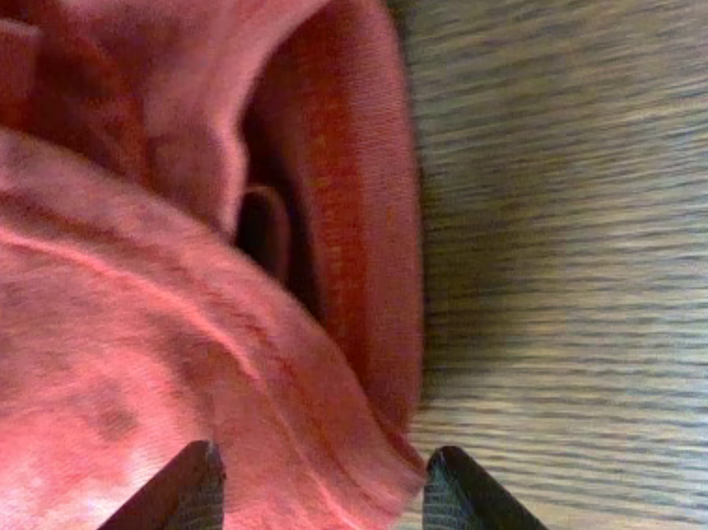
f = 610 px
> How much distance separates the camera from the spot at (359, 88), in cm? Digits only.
8.5
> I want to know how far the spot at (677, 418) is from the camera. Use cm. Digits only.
9.4
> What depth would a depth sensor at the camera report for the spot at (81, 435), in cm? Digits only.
10.5
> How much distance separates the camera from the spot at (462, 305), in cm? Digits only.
10.0
